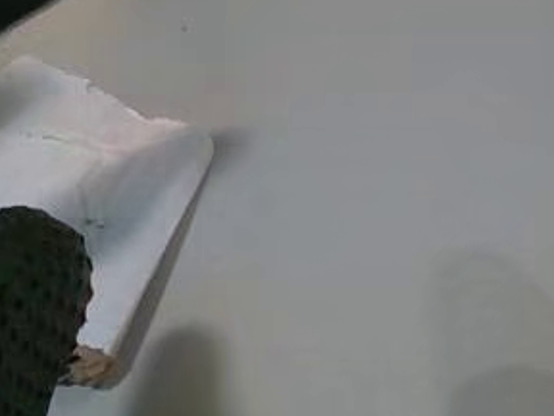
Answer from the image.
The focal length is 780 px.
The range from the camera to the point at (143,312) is 6 in.
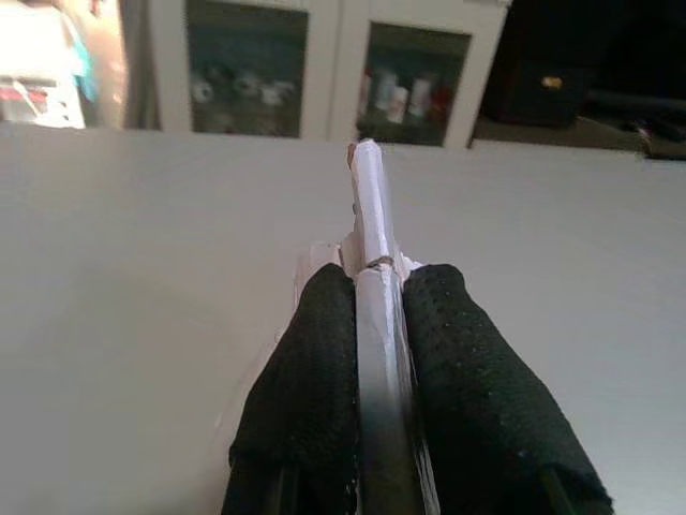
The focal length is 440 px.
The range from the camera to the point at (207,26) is 32 in.
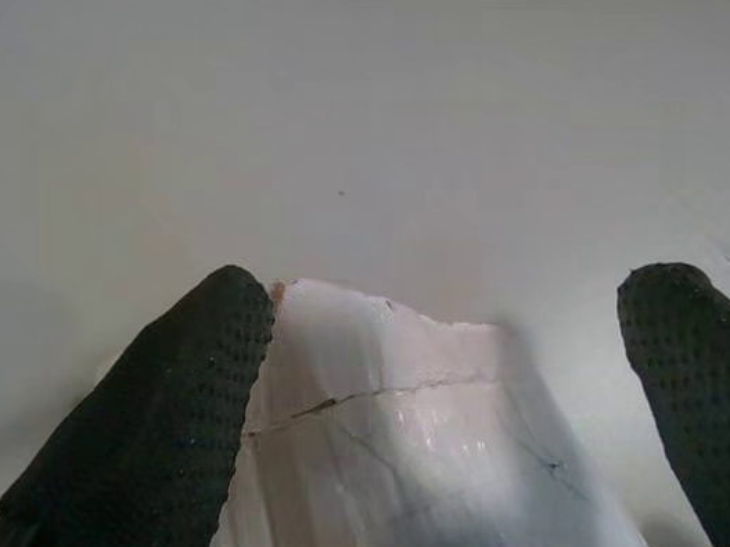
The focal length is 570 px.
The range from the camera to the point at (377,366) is 5 in.
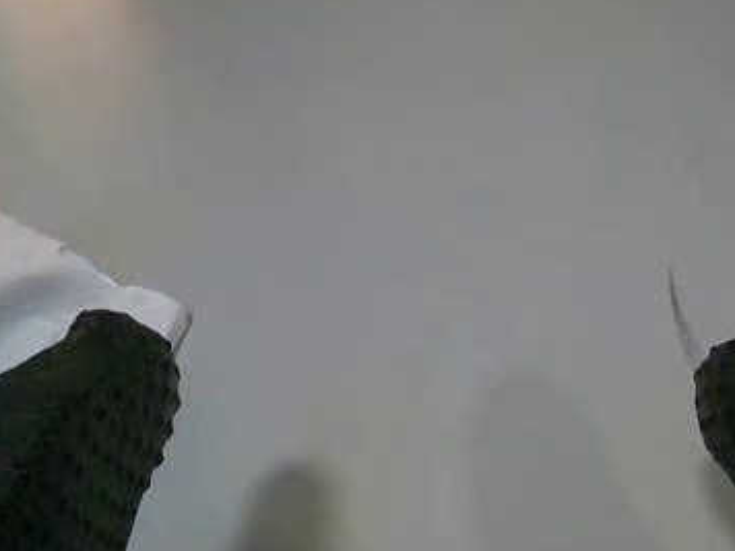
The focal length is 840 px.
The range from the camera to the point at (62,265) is 8 in.
